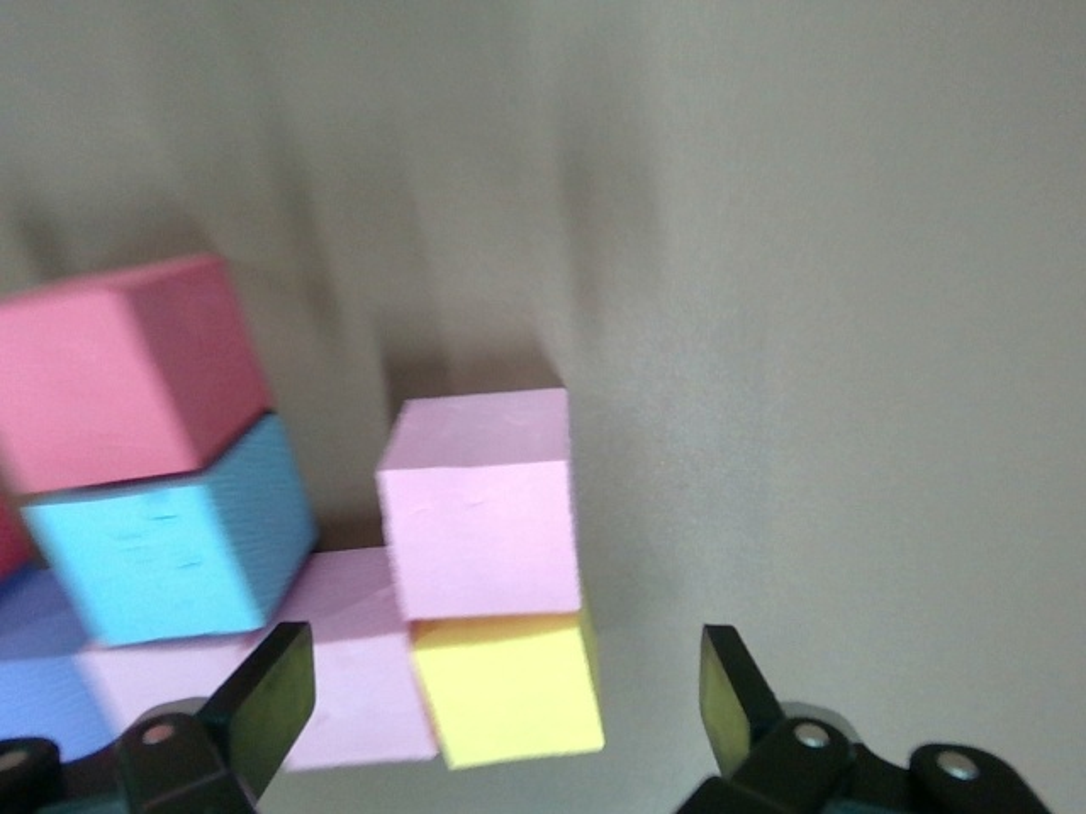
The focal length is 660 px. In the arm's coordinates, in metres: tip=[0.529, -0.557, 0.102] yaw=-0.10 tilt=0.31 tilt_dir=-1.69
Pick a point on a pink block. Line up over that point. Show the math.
Pink block: at (477, 502)
Where the gripper would land: (515, 558)
Offset right in the image ≈ -0.011 m
Offset up in the image ≈ 0.020 m
Image right, in the arm's axes = (cos(yaw), sin(yaw)) = (cos(-0.10), sin(-0.10)) = (0.995, -0.100)
Image up, in the arm's axes = (-sin(yaw), cos(yaw)) = (0.100, 0.995)
Move = offset right · image right + offset up · image up = -0.011 · (0.995, -0.100) + 0.020 · (0.100, 0.995) = (-0.009, 0.021) m
New position = tip + move = (0.529, -0.557) + (-0.009, 0.021) = (0.520, -0.536) m
Length of the move = √((-0.009)² + 0.021²) = 0.023 m
Already lined up (within 0.02 m)? 0.023 ≥ 0.02, so no
